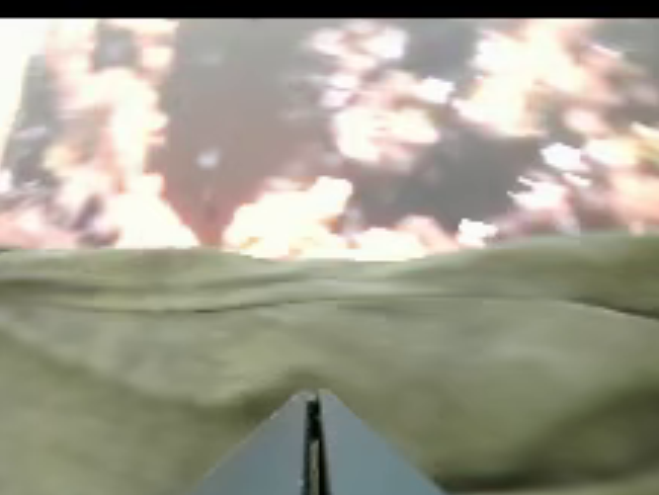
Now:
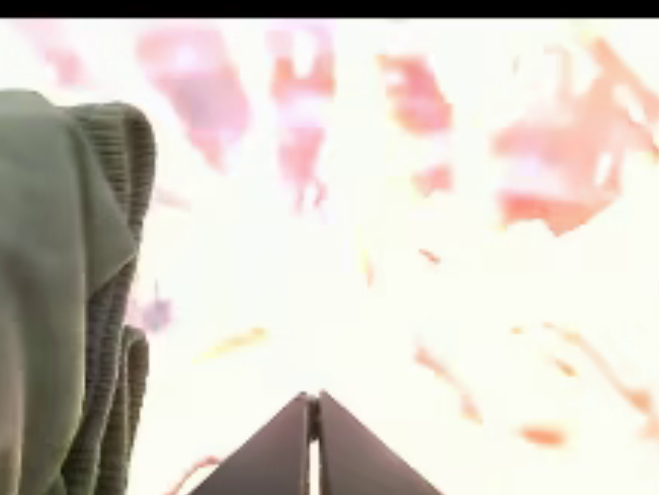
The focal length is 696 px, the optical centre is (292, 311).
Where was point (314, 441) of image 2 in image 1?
moved
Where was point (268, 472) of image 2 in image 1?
on the gripper
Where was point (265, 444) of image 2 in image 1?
on the gripper
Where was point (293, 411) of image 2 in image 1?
on the gripper
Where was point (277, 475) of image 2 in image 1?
on the gripper
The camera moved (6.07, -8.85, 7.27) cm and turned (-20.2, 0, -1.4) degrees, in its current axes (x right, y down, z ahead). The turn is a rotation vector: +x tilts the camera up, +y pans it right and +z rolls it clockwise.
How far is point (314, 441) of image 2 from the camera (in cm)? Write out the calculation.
Match in image 1: it moved, so can't triangulate
Depth by eye: about 14.4 cm
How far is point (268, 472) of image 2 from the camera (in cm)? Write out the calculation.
Match in image 1: it moves with the camera, so can't triangulate
Depth by eye: about 11.9 cm
